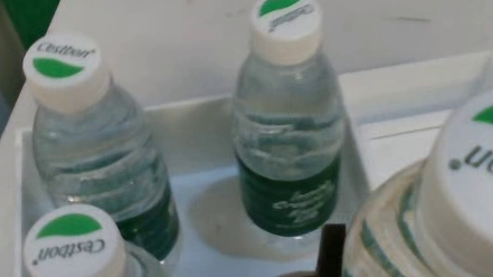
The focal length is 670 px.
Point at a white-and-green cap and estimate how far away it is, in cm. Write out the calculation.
Location: (67, 73)
Edge pixels: (47, 35), (84, 108)
Size in the image = sqrt((84 - 47)**2 + (108 - 35)**2) = 82 px
Real size ~ 3.5 cm
Depth = focal length * real size / size in the image = 670 * 3.5 / 82 = 28.6 cm
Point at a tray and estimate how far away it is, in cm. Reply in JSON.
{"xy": [398, 106], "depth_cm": 45.3}
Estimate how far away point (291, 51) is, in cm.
29.7
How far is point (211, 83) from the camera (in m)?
0.527
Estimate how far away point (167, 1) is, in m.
0.579
